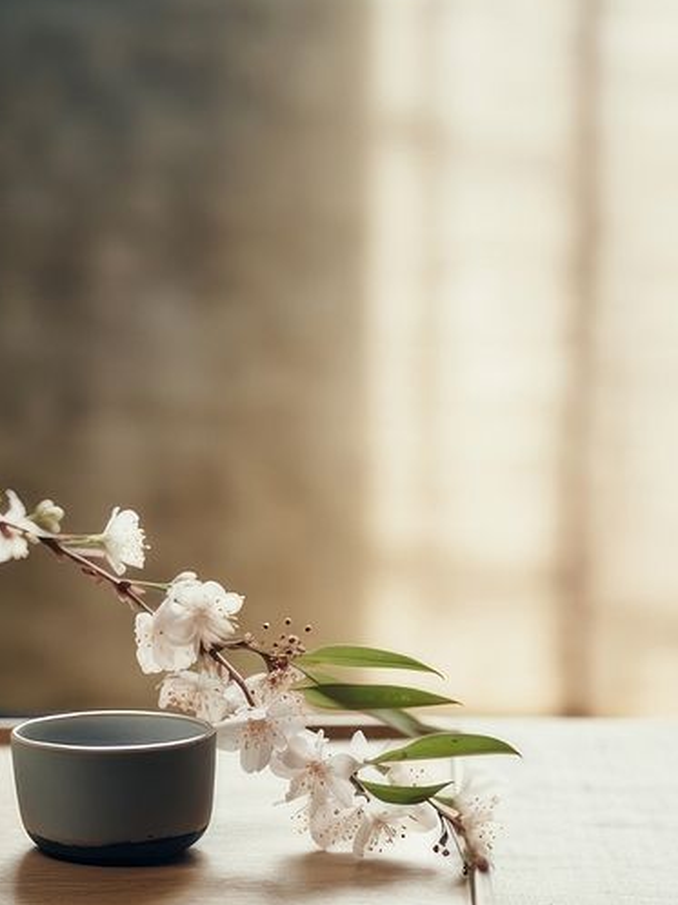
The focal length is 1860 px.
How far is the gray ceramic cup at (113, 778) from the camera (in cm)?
102.6
